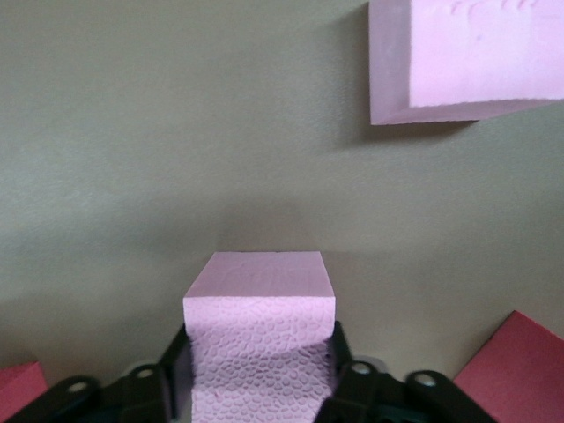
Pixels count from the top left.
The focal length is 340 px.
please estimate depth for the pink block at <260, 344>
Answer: 0.134 m
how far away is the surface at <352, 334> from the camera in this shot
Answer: 0.199 m
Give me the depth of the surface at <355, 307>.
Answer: 0.197 m
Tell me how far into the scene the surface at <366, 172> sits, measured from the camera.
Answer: 0.185 m
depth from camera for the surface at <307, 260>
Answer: 0.175 m
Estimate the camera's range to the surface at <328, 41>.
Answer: 0.175 m
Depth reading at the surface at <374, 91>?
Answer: 0.168 m
